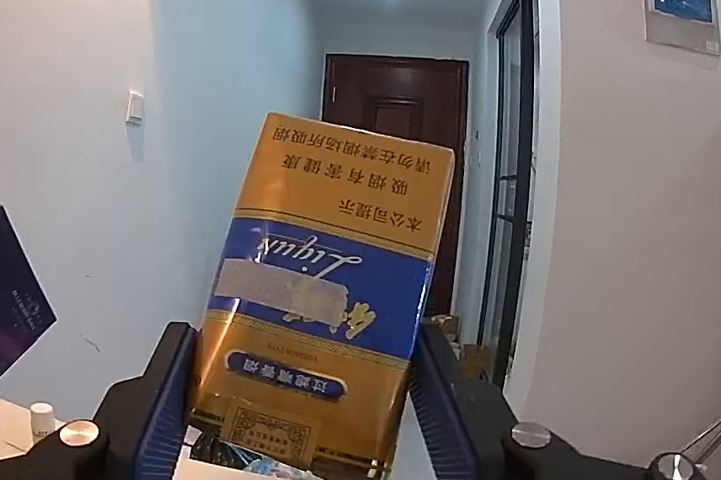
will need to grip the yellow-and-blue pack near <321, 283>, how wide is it 5 centimeters
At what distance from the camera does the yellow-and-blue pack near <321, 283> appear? 11 centimeters
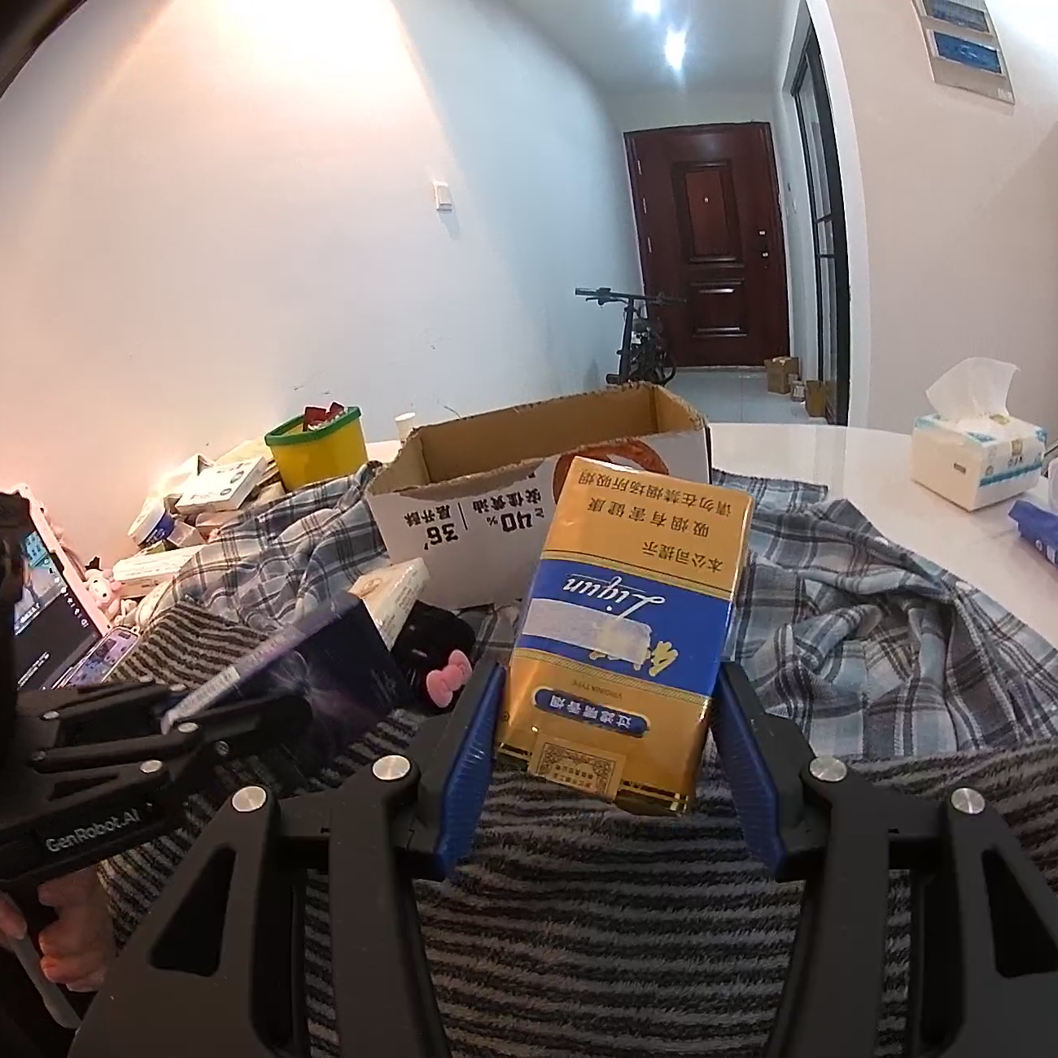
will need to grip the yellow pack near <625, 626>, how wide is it 5 centimeters
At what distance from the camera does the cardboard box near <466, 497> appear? 29 centimeters
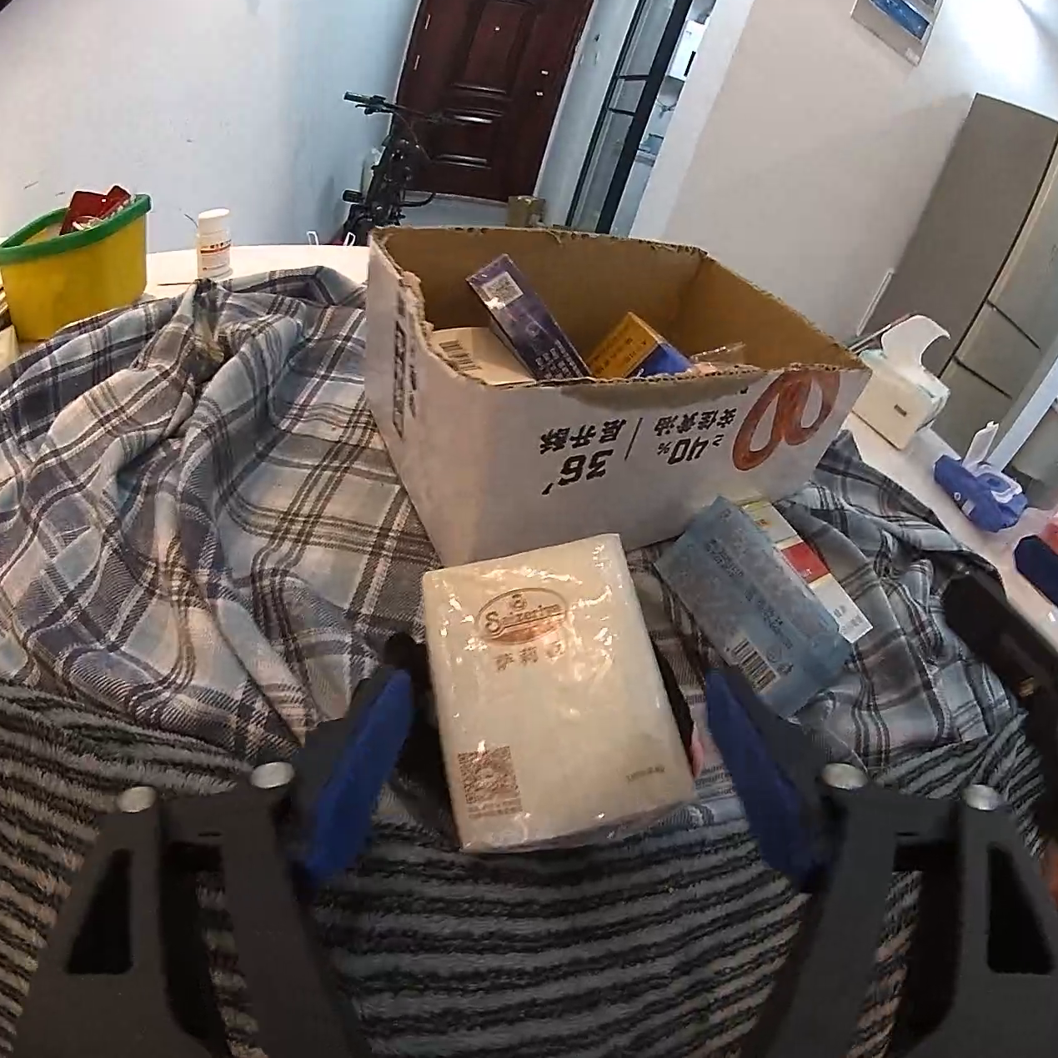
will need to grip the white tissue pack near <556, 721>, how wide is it 5 centimeters
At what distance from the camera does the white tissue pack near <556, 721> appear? 11 centimeters
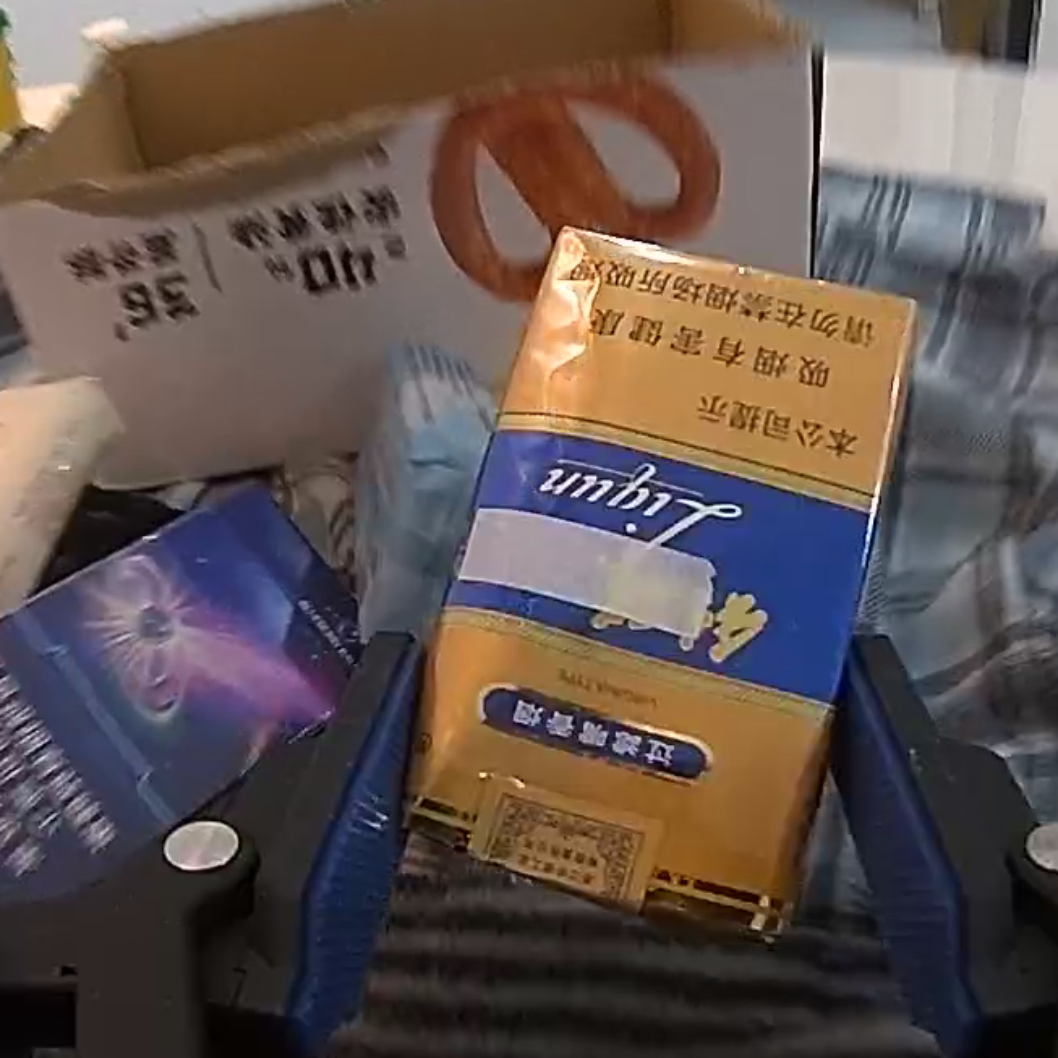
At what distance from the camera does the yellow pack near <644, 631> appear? 11 centimeters
